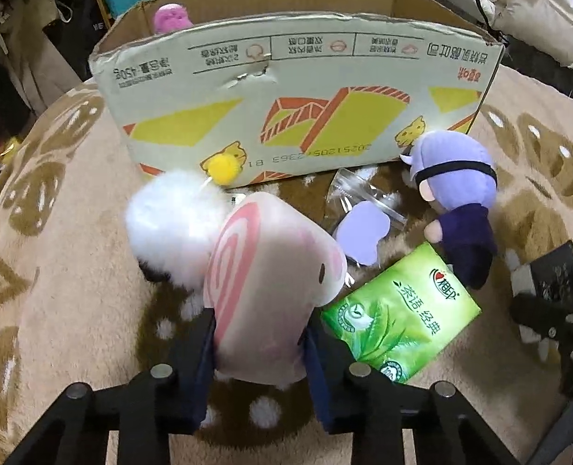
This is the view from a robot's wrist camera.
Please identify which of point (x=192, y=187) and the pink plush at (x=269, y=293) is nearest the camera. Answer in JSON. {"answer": "pink plush at (x=269, y=293)"}
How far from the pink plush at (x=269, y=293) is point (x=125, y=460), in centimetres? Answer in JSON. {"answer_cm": 7.0}
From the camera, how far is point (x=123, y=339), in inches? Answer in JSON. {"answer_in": 5.5}
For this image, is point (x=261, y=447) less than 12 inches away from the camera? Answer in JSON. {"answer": true}
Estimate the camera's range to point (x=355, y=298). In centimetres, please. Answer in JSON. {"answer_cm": 13.3}
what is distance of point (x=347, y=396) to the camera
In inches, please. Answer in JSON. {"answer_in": 2.7}
